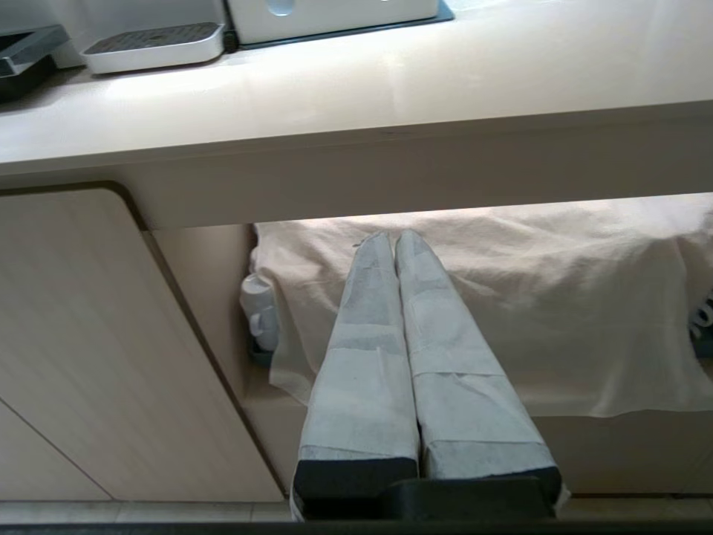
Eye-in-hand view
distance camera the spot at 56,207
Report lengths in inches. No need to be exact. 21 inches.
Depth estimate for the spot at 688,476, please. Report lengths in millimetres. 939 millimetres.
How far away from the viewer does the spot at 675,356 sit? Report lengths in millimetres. 730 millimetres.
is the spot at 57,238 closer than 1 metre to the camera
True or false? True.
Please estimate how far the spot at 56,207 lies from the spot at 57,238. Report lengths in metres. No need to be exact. 0.05 metres.
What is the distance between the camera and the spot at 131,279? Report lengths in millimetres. 594 millimetres.
